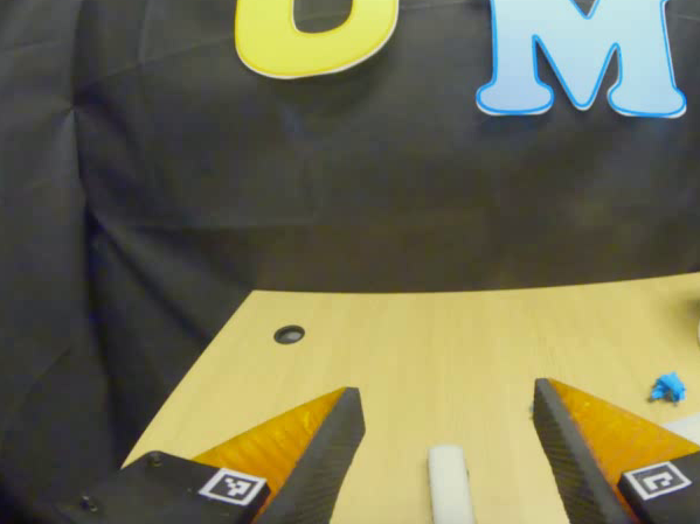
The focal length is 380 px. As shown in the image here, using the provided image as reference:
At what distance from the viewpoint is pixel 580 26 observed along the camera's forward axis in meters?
0.359

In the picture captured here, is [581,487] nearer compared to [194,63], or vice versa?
[581,487]

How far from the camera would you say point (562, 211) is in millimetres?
499

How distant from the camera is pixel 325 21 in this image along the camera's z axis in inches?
18.31

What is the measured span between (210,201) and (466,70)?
0.489 m

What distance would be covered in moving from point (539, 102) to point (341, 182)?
1.077 ft

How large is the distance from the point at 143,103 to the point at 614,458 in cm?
81.0

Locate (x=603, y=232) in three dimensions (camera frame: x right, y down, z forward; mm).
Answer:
(407, -45, 496)

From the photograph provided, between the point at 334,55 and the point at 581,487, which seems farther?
the point at 334,55

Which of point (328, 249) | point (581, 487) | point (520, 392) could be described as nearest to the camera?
point (581, 487)

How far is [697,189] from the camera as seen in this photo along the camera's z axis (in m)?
0.413

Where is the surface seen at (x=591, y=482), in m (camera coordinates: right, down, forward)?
(0.055, 0.069, 0.065)

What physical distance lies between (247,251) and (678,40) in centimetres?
87.1

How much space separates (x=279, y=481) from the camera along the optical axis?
8.7 cm

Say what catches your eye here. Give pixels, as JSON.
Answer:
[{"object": "broom", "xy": [454, 517]}]

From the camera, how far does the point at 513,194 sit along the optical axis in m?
0.507

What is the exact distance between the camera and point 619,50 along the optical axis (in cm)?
35.5

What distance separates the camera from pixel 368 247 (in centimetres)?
60.0
